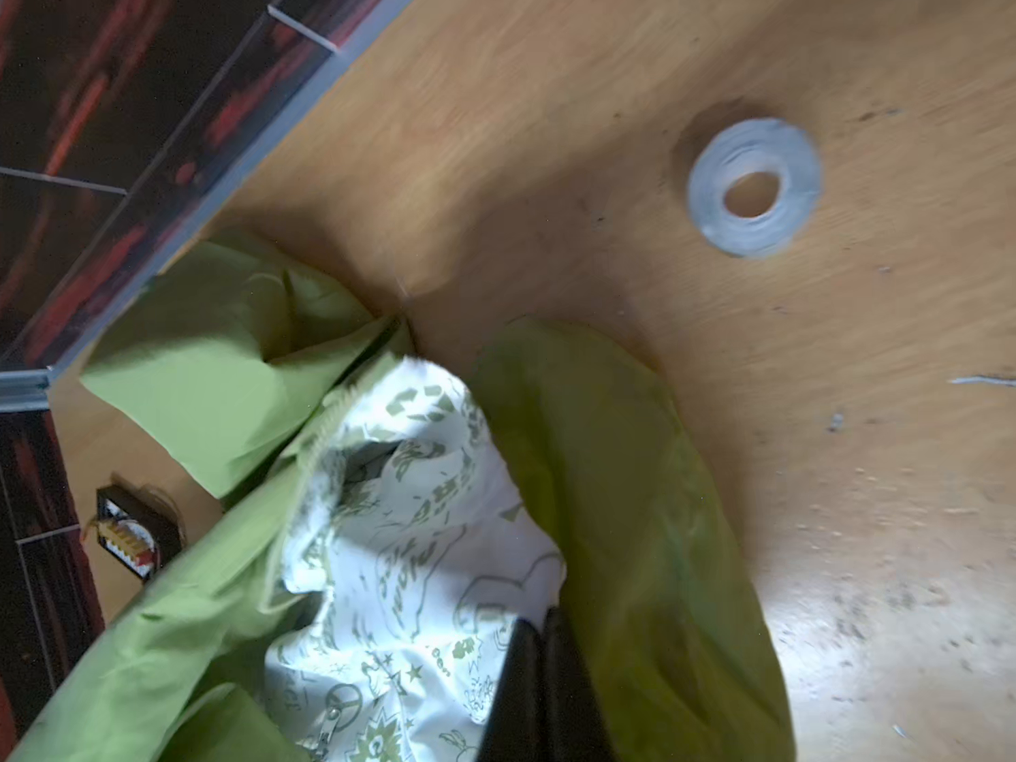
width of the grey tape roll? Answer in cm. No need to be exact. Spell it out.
five centimetres
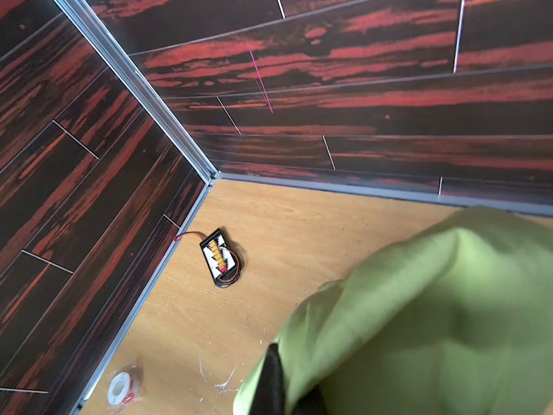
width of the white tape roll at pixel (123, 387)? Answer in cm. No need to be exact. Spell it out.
six centimetres
